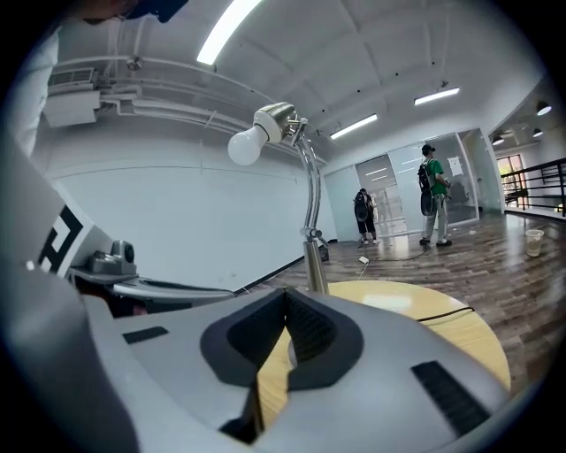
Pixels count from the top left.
the bulb at pixel (242, 146) camera distance - 18 cm
the point at (233, 177) camera distance - 245 cm
the point at (172, 242) camera distance - 157 cm
the point at (191, 203) camera distance - 185 cm
the point at (215, 236) camera distance - 203 cm
the point at (339, 243) camera distance - 422 cm
the point at (176, 128) distance to camera - 173 cm
